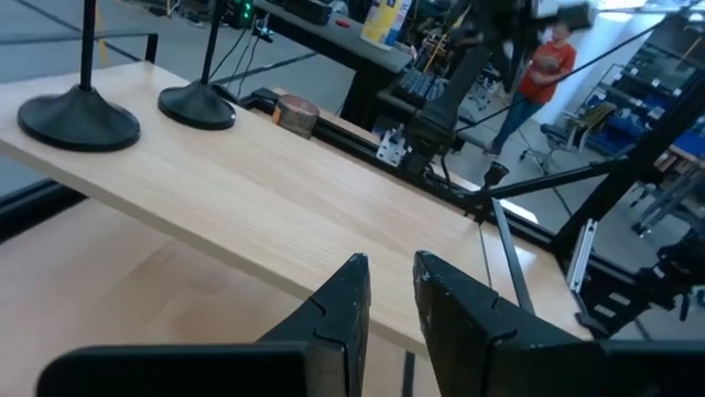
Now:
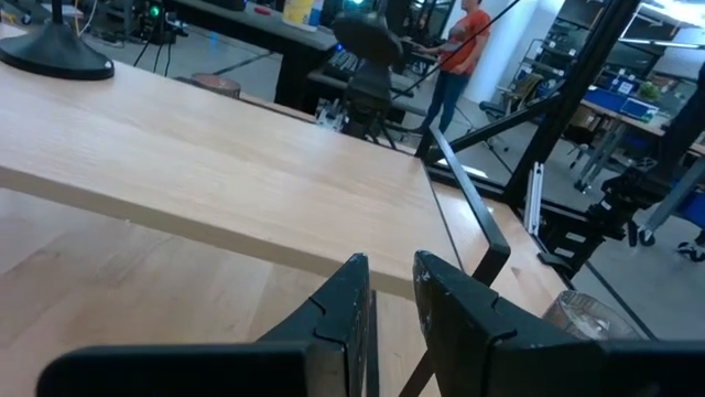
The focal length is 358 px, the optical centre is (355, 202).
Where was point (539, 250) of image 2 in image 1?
[577, 310]
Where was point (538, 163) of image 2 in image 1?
[592, 220]
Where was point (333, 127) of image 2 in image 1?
[395, 153]
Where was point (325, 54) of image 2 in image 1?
[396, 76]
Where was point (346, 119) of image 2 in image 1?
[409, 148]
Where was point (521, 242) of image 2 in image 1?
[560, 296]
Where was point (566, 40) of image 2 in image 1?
[651, 67]
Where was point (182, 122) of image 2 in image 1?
[286, 179]
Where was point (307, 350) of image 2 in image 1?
on the gripper
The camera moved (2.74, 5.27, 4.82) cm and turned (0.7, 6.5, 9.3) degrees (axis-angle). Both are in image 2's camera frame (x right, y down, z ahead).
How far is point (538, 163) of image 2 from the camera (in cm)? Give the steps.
Same point in image 1: (592, 220)
Lens distortion: small
With the camera's turn undone = (592, 220) rotated by (-0.7, -6.5, -9.3) degrees = (538, 190)
Parallax in y = 190 - 163 = 27 px
Pixels from centre = 190 - 202 = -12 px
Depth = (focal length × move down - pixels from centre × move ahead) / parallax = (358 × 5.27 - (-12) × 4.82) / 27 = (1886.66 - (-57.84)) / 27 = 1944.5 / 27 = 72.0 cm
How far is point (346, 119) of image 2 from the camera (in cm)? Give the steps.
Same point in image 1: (409, 148)
Lens distortion: small
With the camera's turn undone = (409, 148) rotated by (-0.7, -6.5, -9.3) degrees = (359, 148)
Parallax in y = 148 - 119 = 29 px
Pixels from centre = 148 - 202 = -54 px
Depth = (focal length × move down - pixels from centre × move ahead) / parallax = (358 × 5.27 - (-54) × 4.82) / 29 = (1886.66 - (-260.28)) / 29 = 2146.94 / 29 = 74.0 cm
